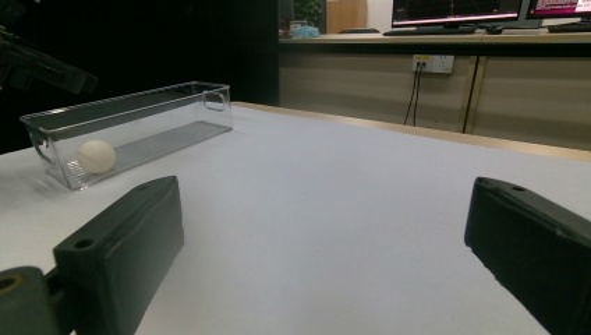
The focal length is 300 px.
- Please estimate the real-world length of the tray seen at (159, 113), taking its longest visible dimension.
- 0.254 metres
- The tray seen at (159, 113) is how far from the camera?
- 0.404 metres
